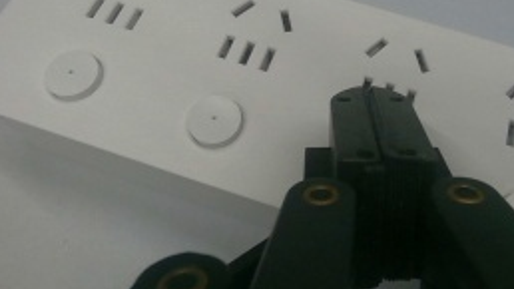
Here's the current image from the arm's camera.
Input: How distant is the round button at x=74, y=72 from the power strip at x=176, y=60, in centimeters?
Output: 2.7 cm
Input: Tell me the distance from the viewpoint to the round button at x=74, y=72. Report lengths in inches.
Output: 4.5 in
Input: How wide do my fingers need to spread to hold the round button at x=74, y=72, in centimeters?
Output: 1.4 cm
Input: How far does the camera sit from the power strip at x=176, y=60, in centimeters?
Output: 12.1 cm
